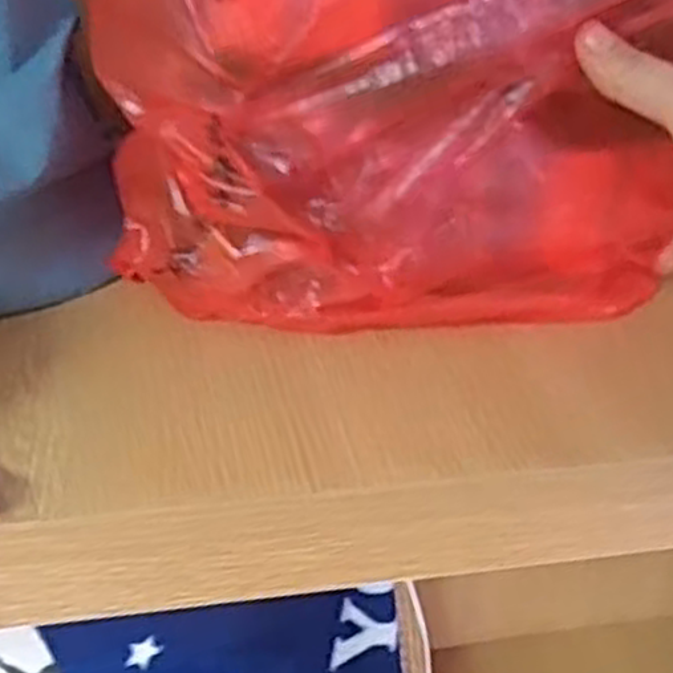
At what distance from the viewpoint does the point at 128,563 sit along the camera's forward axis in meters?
0.306

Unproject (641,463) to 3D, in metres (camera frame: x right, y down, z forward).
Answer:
(0.106, 0.044, 0.333)

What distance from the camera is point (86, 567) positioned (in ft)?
0.997

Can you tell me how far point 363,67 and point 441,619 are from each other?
1.623 ft

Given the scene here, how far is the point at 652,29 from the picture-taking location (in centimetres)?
36.2

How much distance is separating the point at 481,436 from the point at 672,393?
9.0 centimetres

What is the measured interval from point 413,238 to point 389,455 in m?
0.104

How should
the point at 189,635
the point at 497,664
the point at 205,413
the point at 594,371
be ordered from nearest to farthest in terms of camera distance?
the point at 205,413 → the point at 594,371 → the point at 189,635 → the point at 497,664

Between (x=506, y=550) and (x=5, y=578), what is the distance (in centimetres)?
16.4

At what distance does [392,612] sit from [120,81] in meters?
0.400

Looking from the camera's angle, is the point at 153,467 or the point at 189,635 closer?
the point at 153,467

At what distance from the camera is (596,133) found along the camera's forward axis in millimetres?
409

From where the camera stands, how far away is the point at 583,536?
0.339m

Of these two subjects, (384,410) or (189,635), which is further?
(189,635)

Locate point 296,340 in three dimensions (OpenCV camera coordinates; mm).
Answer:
(-16, 2, 405)

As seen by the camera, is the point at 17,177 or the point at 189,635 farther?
the point at 189,635

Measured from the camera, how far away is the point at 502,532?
1.083ft

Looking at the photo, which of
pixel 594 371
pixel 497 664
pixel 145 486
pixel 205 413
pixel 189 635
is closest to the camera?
pixel 145 486

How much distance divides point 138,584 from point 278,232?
13.7 centimetres

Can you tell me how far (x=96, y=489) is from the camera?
1.010 feet

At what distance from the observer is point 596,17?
1.186 ft

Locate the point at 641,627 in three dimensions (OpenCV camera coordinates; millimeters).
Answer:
(243, 232, 762)

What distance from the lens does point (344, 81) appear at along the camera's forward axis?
363 mm
